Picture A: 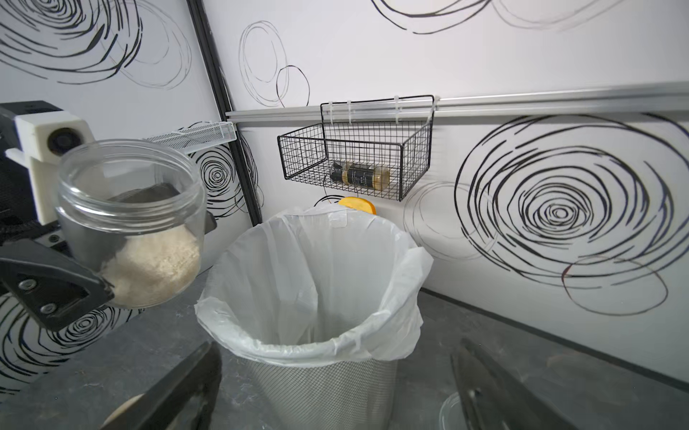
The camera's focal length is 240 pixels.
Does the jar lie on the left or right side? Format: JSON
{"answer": "left"}
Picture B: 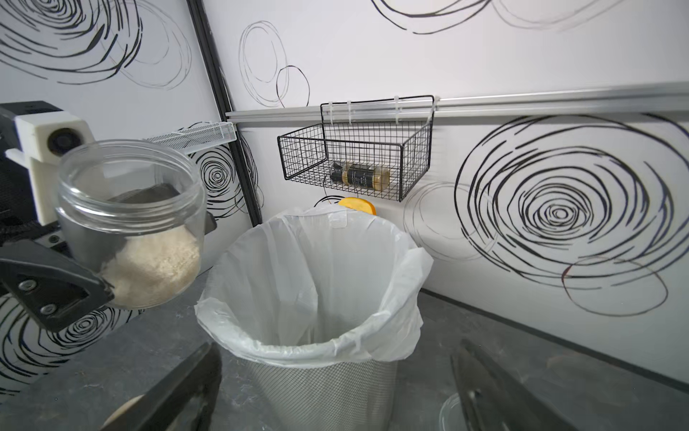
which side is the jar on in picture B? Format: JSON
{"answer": "left"}
